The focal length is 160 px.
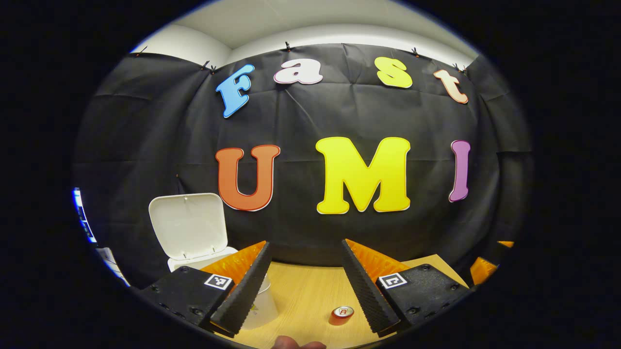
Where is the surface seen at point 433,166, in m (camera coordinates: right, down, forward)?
(0.467, -0.055, 0.444)

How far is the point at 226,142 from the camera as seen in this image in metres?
0.62

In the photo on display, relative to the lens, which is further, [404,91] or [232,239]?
[232,239]

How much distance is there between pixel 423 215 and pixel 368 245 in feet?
0.84

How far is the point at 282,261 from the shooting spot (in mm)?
619

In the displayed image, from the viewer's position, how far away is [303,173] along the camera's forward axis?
1.807 feet

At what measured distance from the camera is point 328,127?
1.752ft

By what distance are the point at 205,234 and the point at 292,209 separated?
1.076ft

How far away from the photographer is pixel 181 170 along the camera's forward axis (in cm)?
63.0

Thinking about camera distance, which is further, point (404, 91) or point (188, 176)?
point (188, 176)

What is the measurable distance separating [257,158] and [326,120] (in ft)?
1.03

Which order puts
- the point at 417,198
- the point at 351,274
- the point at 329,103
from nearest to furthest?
the point at 351,274 < the point at 417,198 < the point at 329,103

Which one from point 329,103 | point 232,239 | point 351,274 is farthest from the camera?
point 232,239

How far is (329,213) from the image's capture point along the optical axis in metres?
0.53

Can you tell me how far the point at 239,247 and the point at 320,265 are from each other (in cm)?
39.3

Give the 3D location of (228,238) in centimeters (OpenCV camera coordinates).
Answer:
(-39.0, 32.5, 62.5)

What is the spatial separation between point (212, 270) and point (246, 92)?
0.81 m

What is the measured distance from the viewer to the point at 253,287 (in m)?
0.08

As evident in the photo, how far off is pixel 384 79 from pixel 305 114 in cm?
40.3

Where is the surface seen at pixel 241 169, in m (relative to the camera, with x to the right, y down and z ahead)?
(-0.283, -0.045, 0.602)

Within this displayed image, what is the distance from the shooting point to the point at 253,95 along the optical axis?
601mm

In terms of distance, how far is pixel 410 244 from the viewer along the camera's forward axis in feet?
1.58

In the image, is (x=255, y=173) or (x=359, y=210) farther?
(x=255, y=173)
